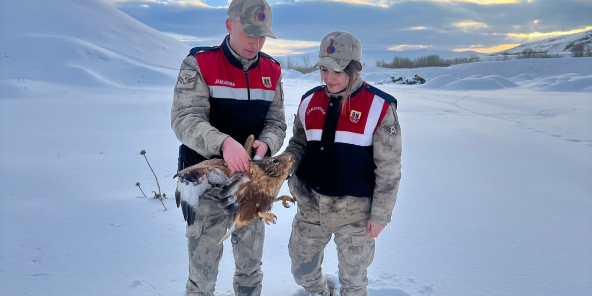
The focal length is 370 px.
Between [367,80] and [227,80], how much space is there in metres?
27.4

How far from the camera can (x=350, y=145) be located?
2.11 meters

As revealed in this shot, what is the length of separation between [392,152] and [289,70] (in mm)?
35669

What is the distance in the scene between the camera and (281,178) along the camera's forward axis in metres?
1.85

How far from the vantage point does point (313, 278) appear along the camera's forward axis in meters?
2.34

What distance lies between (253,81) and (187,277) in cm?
136

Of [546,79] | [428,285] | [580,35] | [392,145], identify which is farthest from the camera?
[580,35]

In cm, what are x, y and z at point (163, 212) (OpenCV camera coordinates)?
(-117, 56, 329)

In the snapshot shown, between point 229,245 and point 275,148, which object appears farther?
point 229,245

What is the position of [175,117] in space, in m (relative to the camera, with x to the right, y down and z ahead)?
(-0.65, -0.16, 2.00)

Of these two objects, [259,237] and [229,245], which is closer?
[259,237]

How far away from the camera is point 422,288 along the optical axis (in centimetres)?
239

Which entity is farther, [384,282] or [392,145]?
[384,282]

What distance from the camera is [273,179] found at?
5.93 ft

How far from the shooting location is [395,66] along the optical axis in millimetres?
39344

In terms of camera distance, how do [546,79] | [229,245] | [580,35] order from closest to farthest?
[229,245]
[546,79]
[580,35]

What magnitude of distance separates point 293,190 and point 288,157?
586mm

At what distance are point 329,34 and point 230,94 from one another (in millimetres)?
679

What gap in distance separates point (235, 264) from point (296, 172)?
0.77m

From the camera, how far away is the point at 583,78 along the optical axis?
1547cm

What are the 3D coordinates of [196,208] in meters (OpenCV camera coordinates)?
(-0.48, 0.29, 1.79)

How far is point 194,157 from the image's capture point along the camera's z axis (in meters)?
2.12

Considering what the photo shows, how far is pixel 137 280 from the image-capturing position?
7.75 feet
